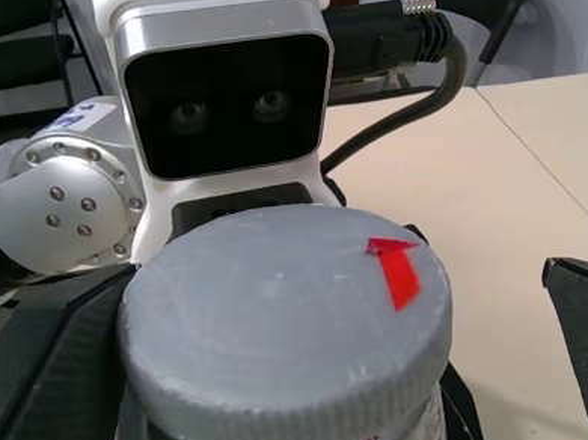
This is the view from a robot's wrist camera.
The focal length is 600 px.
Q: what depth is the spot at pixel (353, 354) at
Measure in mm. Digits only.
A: 70
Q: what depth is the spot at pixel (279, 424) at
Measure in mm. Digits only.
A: 66
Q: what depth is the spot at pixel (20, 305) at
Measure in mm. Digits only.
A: 73
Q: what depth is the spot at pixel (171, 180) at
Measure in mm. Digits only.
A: 139
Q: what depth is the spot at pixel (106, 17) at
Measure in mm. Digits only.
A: 115
